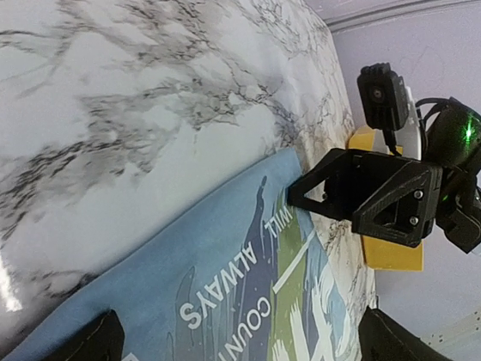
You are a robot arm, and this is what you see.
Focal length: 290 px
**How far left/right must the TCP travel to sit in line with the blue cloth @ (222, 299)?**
Left 1.1 centimetres

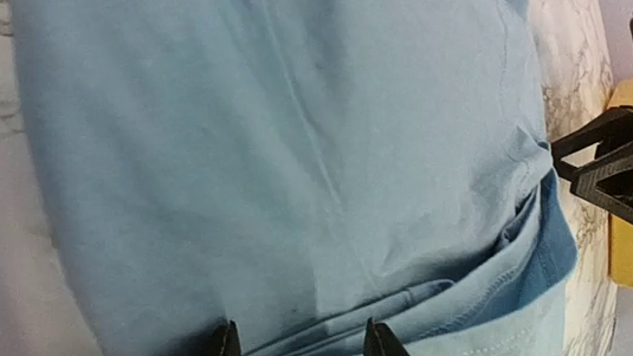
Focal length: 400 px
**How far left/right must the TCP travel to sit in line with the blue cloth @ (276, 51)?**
Left 0.7 centimetres

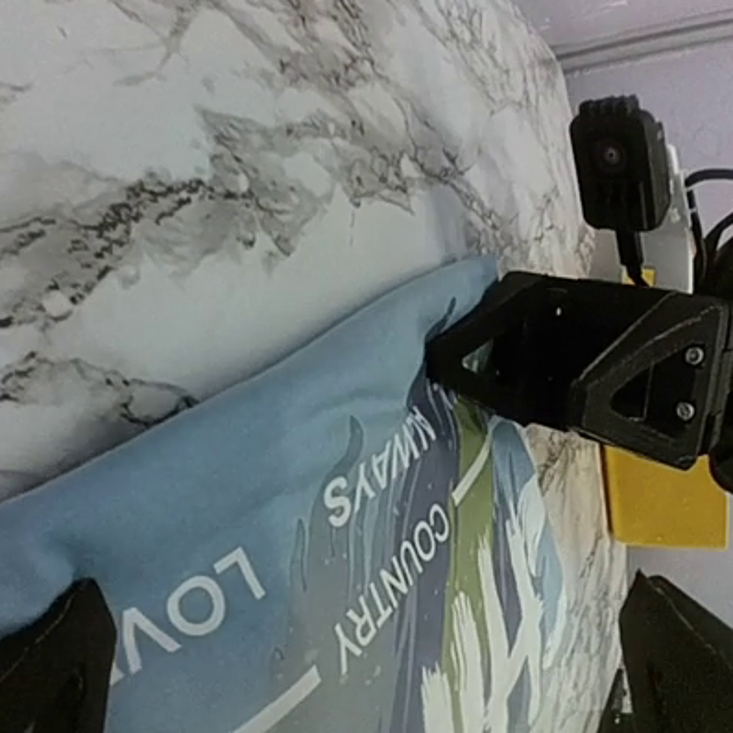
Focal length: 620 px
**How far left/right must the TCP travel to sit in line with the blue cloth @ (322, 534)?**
Left 1.0 centimetres

